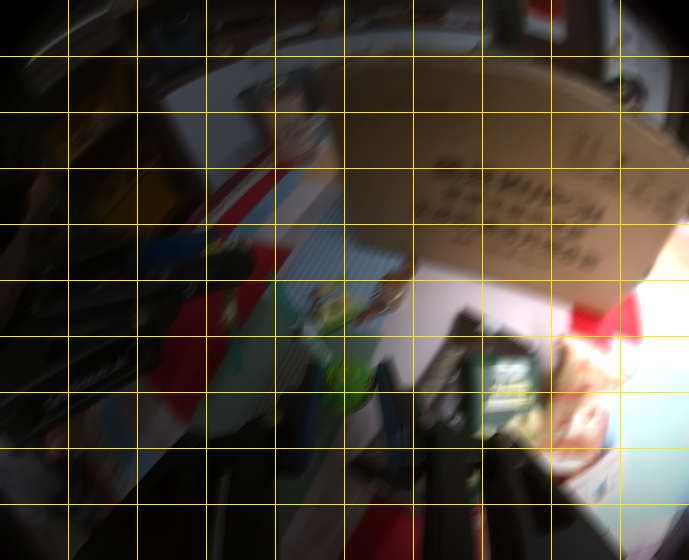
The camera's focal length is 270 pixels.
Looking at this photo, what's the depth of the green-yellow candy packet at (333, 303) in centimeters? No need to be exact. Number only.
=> 19
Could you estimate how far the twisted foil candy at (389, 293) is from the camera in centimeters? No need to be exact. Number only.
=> 18
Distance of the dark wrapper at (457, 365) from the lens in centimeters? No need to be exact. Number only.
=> 14
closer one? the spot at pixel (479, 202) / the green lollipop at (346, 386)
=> green lollipop at (346, 386)
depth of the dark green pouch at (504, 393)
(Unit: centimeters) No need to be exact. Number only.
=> 12
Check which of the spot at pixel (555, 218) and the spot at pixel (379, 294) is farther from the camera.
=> spot at pixel (379, 294)
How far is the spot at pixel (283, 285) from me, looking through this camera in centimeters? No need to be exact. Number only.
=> 23
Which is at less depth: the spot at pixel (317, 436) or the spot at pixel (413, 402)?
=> spot at pixel (413, 402)
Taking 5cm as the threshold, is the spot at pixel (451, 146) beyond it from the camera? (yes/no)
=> Yes.
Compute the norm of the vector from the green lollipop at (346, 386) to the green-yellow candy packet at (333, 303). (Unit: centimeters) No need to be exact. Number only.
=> 9
